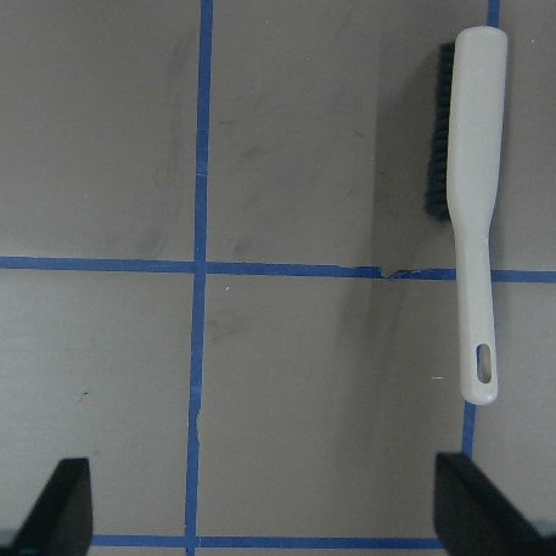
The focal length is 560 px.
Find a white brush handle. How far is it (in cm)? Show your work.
Location: (481, 45)
Edge pixels: (468, 400), (479, 27)
Size in the image = sqrt((479 - 468)^2 + (400 - 27)^2) = 373 px
Actual size ≈ 27.3 cm
Depth = focal length * actual size / size in the image = 560 * 27.3 / 373 = 41.0 cm
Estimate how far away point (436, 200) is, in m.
0.474
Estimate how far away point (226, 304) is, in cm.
47.5
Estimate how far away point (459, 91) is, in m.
0.419
